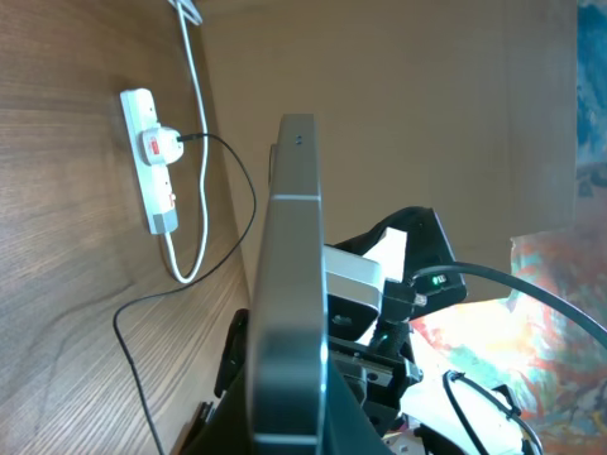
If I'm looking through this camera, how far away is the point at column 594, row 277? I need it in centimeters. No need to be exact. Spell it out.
two hundred twenty-one centimetres
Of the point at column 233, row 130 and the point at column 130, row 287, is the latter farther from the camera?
no
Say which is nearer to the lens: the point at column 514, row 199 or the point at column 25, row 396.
the point at column 25, row 396
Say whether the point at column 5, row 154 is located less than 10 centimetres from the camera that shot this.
no
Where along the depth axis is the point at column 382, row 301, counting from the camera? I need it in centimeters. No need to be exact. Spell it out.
eighteen centimetres
